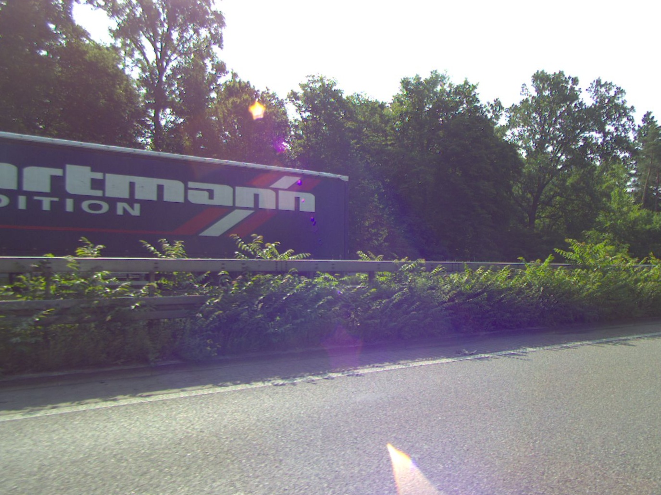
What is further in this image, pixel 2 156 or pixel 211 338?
pixel 2 156

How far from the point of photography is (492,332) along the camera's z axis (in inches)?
352

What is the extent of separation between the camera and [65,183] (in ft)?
38.8

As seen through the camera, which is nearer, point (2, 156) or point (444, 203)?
point (2, 156)

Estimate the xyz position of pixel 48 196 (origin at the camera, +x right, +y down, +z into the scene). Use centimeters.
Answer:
(-695, -120, 1163)

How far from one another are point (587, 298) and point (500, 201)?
3744cm

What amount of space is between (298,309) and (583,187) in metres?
50.2

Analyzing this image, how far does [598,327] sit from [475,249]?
3717 cm

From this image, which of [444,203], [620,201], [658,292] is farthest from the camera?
[620,201]

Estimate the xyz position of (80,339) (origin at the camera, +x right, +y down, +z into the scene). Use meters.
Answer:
(-3.02, 1.06, 5.67)

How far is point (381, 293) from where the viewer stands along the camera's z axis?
827 centimetres

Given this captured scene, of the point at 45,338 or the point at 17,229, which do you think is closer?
the point at 45,338

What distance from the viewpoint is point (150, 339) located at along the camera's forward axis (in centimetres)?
606

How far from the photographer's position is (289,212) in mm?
15141

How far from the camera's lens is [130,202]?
12.6m

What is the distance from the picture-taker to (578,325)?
1035cm

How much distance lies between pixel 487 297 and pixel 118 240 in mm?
9334

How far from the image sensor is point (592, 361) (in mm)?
6780

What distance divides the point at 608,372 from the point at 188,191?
10994 mm

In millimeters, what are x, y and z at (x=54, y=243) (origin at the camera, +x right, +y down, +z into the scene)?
(-6849, -101, 11687)

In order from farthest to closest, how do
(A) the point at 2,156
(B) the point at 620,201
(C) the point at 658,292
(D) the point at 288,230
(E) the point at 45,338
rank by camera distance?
(B) the point at 620,201, (D) the point at 288,230, (C) the point at 658,292, (A) the point at 2,156, (E) the point at 45,338

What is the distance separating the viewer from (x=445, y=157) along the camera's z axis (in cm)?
4615

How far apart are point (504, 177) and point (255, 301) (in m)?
43.6
